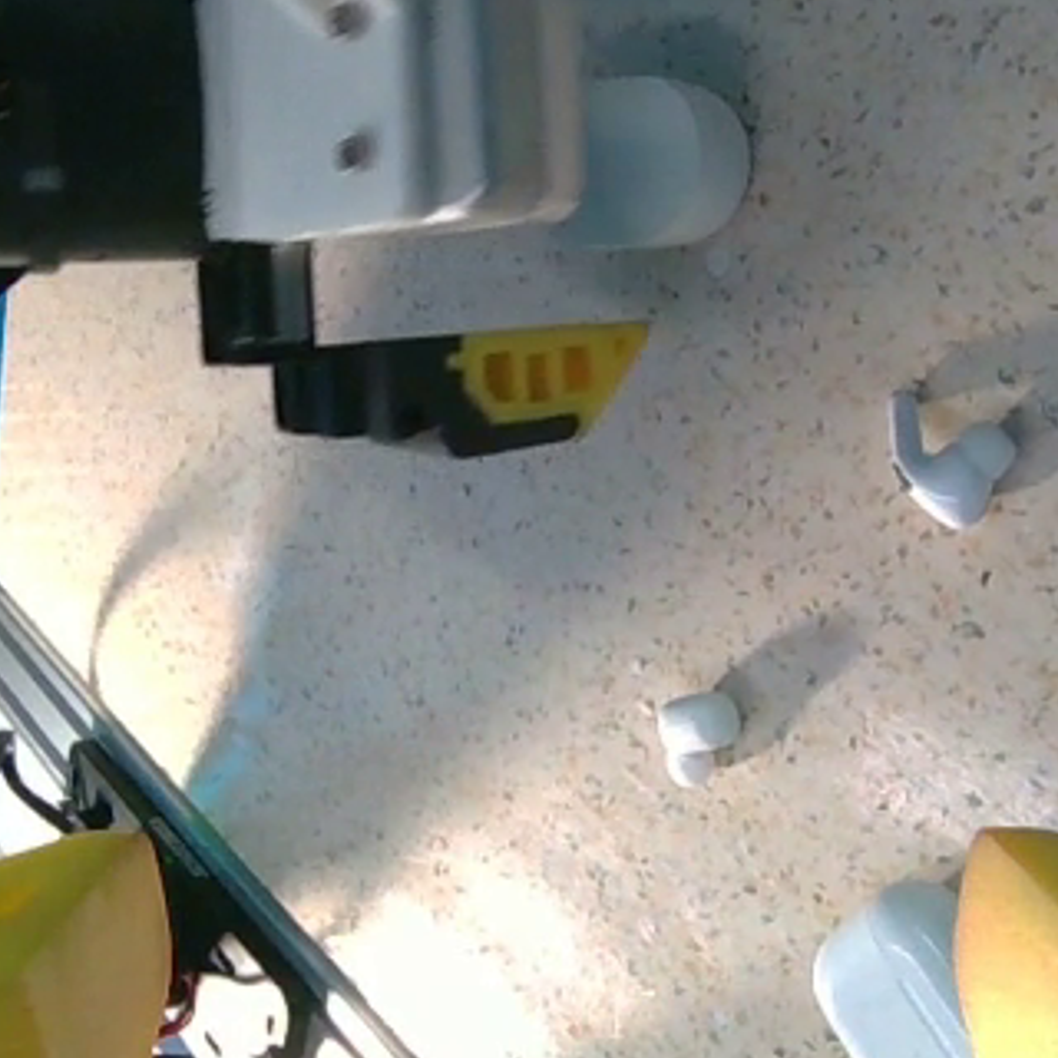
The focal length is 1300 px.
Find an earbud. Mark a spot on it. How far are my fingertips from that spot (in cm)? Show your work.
Where the fingertips would meet: pixel (559, 897), depth ≈ 9.3 cm
Earbud: pixel (950, 484), depth ≈ 26.2 cm
Ahead = object depth - fingertip depth = 26.2 - 9.3 = 16.9 cm
Right of the fingertips ≈ 8.2 cm
Down from the fingertips ≈ -2.1 cm
Distance = √(ahead² + right² + down²) = √(16.9² + 8.2² + (-2.1)²) = 18.9 cm
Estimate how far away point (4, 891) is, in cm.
8.1
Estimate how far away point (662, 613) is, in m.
0.340
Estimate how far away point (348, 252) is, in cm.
43.9
